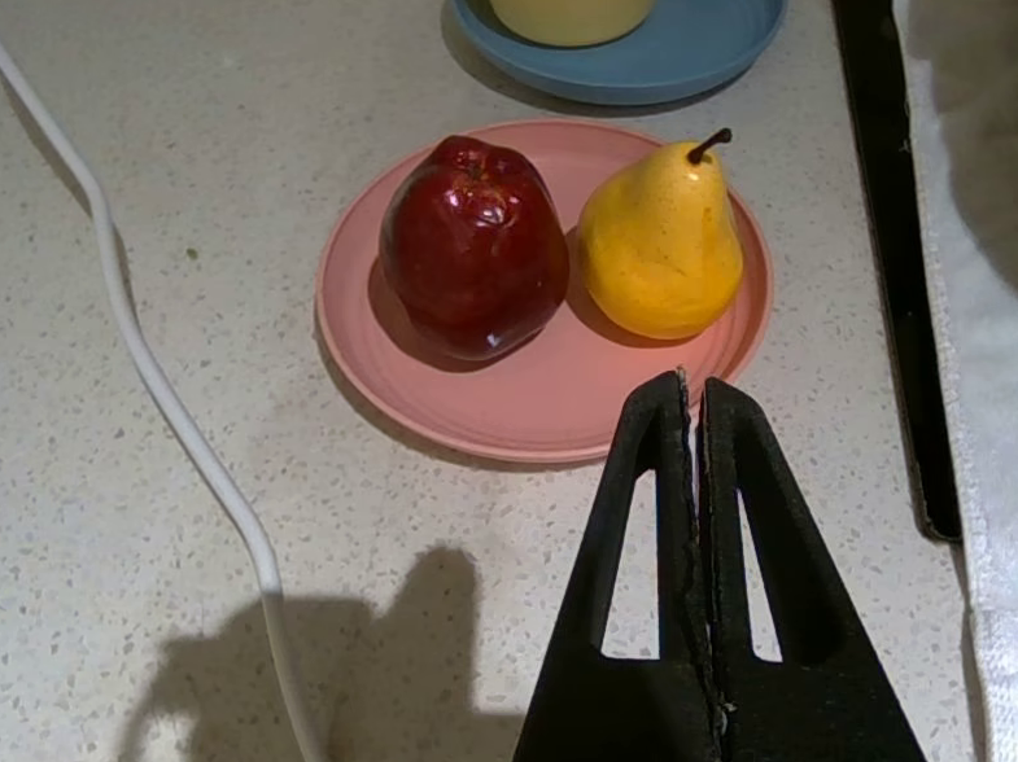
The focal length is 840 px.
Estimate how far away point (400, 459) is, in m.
0.32
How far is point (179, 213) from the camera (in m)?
0.39
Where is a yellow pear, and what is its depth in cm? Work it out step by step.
Position in the image: (658, 230)
Edge pixels: (650, 155), (670, 338)
Size in pixels = √((670 - 650)² + (338 - 155)²) = 184 px
True size ≈ 7.1 cm
Distance = focal length · true size / size in pixels = 840 · 7.1 / 184 = 32.4 cm
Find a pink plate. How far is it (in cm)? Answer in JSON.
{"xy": [525, 408], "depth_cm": 33.2}
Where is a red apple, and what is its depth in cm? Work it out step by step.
Position in the image: (473, 253)
Edge pixels: (422, 162), (530, 337)
Size in pixels = √((530 - 422)² + (337 - 162)²) = 206 px
True size ≈ 7.5 cm
Distance = focal length · true size / size in pixels = 840 · 7.5 / 206 = 30.6 cm
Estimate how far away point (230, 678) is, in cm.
27.7
